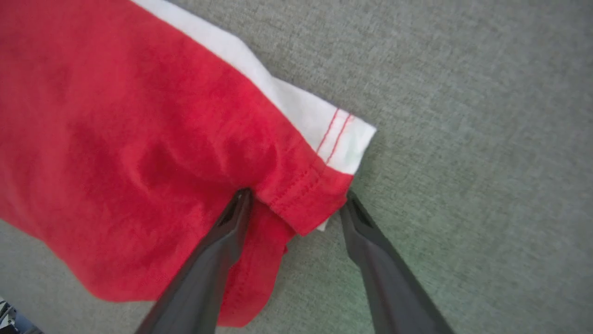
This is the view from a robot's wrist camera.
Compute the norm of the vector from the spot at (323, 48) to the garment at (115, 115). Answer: 10.0cm
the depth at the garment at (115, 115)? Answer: 10.5cm
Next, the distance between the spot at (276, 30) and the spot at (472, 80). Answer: 8.4cm
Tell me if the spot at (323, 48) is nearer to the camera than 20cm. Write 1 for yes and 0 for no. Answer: 1
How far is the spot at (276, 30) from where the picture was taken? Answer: 9.7cm
